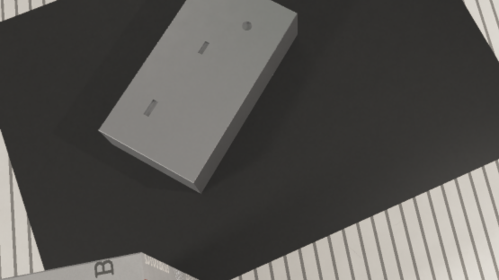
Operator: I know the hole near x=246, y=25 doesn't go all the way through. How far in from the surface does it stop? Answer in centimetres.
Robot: 0.5 cm
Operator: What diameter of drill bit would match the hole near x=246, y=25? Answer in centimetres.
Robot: 1.0 cm
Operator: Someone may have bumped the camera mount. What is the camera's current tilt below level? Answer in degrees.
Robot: 73 degrees
